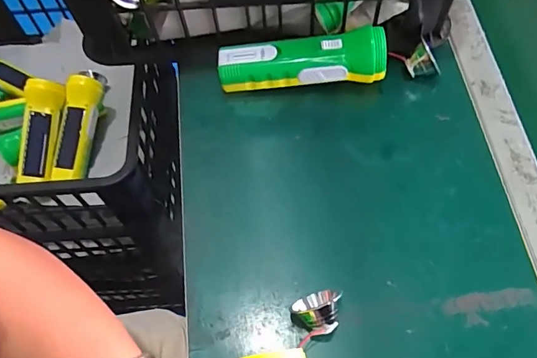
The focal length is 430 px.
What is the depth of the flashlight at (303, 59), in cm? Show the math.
Opposite edges: (217, 65), (387, 53)
True size ≈ 17.4 cm
Size in the image = √((387 − 217)² + (65 − 53)²) = 170 px
Depth = focal length × true size / size in the image = 430 × 17.4 / 170 = 44.0 cm
